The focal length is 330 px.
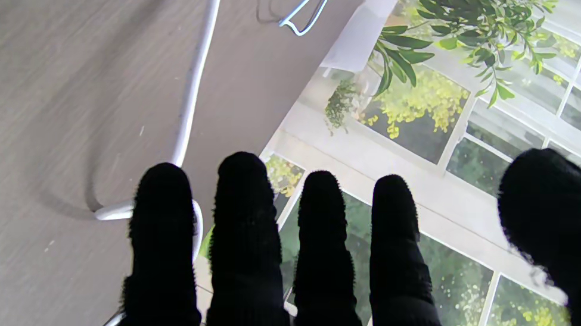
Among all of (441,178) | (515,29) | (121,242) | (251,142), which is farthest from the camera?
(515,29)

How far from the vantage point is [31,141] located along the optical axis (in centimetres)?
16.6

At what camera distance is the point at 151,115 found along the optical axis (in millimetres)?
246

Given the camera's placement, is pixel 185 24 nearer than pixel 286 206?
Yes

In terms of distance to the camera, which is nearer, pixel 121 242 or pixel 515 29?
pixel 121 242

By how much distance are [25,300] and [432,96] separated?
717 millimetres

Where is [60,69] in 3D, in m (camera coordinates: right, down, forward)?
(-0.112, -0.045, 0.162)

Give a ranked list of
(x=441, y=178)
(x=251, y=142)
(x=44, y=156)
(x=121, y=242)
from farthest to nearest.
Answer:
(x=441, y=178), (x=251, y=142), (x=121, y=242), (x=44, y=156)

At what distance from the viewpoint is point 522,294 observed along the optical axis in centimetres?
56.0

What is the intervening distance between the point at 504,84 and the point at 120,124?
79.6 cm

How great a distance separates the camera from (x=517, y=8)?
2.647 feet

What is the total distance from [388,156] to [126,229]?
1.590 ft

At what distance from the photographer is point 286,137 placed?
613mm

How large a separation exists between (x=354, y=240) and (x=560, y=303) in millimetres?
394

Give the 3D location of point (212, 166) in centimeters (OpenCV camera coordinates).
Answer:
(-9.5, 0.4, 40.3)

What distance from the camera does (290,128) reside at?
622 millimetres

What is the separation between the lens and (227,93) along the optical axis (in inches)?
13.55

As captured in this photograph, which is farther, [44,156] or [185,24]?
[185,24]

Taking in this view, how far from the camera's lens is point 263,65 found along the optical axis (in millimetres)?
395

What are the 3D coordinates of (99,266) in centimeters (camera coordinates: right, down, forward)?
(-16.3, 8.9, 27.9)

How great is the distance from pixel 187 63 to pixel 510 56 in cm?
79.5

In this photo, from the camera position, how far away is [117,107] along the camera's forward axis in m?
0.210

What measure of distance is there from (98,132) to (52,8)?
7.8 cm
